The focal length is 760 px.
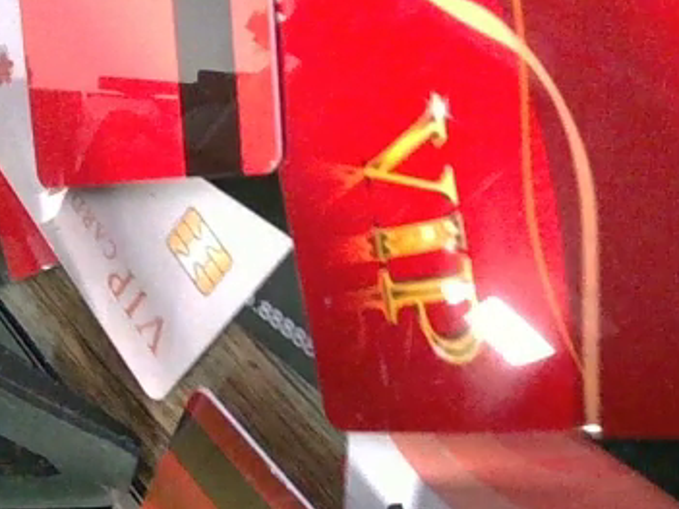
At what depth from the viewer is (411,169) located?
8.9 centimetres

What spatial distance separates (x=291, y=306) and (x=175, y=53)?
40 mm

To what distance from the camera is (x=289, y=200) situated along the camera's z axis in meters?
0.100

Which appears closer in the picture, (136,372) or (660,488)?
(660,488)

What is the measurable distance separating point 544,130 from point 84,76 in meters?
0.074

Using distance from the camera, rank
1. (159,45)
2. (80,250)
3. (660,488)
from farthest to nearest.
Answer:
(80,250)
(159,45)
(660,488)

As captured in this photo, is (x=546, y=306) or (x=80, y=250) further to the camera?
(x=80, y=250)

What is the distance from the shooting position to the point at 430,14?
86mm

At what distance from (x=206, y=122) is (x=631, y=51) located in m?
0.055

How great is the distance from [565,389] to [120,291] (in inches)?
2.90

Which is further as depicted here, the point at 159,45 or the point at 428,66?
the point at 159,45

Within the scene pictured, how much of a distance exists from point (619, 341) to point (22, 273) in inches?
4.32

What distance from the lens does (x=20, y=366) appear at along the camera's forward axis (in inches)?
4.57

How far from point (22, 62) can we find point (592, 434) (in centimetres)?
10.9

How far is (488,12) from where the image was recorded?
0.082 metres

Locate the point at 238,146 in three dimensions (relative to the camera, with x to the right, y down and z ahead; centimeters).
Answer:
(-1.4, -1.5, 10.2)

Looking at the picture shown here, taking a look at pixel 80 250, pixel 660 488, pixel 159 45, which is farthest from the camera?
pixel 80 250

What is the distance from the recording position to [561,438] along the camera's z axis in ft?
0.276

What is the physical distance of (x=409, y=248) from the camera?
3.58 inches

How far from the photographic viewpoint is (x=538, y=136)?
3.18 inches

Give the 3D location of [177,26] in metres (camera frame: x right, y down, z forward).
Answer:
(-0.023, -0.032, 0.106)

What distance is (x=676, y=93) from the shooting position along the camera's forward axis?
74 mm

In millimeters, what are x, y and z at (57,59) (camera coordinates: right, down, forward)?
(-47, -32, 121)
